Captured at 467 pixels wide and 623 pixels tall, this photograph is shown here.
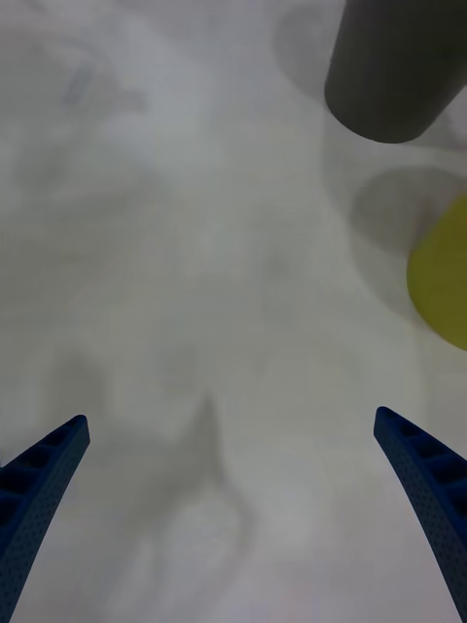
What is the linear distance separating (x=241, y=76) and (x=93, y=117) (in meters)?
0.206

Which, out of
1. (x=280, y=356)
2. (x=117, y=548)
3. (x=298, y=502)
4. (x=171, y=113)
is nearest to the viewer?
(x=117, y=548)

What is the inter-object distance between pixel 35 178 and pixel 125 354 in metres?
0.223

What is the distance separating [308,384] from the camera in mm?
372

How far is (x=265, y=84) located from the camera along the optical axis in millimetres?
509

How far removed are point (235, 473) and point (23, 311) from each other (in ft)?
0.804

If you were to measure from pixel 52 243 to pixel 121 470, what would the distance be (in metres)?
0.231

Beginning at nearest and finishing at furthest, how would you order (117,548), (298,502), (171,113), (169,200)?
1. (117,548)
2. (298,502)
3. (169,200)
4. (171,113)

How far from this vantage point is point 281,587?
307mm

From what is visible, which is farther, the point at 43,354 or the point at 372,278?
the point at 372,278

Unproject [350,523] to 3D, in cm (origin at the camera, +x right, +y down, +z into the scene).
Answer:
(10.7, 18.4, 33.4)

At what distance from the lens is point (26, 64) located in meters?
0.464

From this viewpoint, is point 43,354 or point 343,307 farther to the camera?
point 343,307

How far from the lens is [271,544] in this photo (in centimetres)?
31.7

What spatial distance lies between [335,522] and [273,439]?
0.087 meters

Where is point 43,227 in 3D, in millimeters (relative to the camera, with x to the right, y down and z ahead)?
(-191, -90, 391)

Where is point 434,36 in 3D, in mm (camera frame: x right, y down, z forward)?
(195, -265, 361)

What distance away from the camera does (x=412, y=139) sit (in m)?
0.505

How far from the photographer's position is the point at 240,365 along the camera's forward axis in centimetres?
36.8

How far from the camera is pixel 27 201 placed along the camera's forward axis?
39.8 cm

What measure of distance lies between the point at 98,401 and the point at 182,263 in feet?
0.517

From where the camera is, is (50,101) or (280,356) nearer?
(280,356)

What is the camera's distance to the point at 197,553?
0.306m
